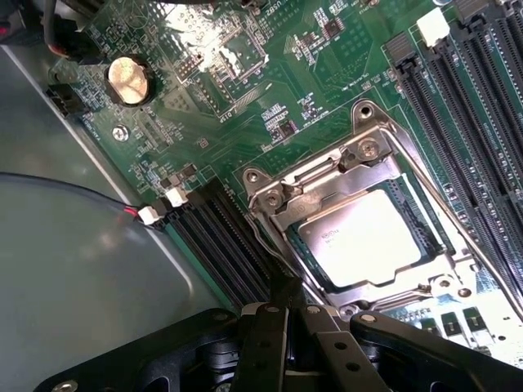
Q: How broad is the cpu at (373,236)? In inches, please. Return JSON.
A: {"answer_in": 1.7}
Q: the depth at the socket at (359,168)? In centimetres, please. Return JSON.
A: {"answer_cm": 12.8}
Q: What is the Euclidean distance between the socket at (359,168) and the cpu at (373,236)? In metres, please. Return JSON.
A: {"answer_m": 0.032}
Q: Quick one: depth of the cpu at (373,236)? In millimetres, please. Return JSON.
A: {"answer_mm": 138}
